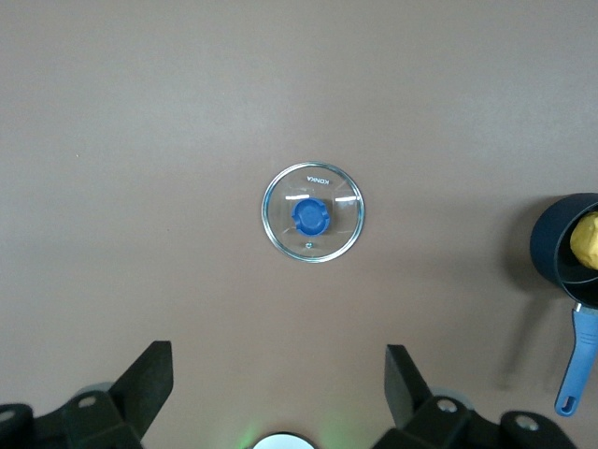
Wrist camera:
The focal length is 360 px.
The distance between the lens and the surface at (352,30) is 56.1 cm.
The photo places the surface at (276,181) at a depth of 61.5 cm.
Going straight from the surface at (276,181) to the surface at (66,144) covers 38.0 cm.
